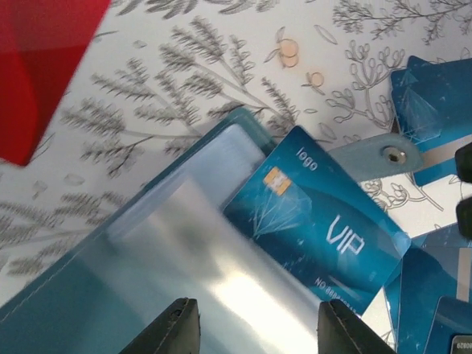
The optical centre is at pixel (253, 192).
Please report the offset of the blue VIP card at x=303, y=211 from the fingertips as a signed x, y, z triple in cm along the camera axes x forward, y left, z up.
(6.3, -2.1, 2.6)

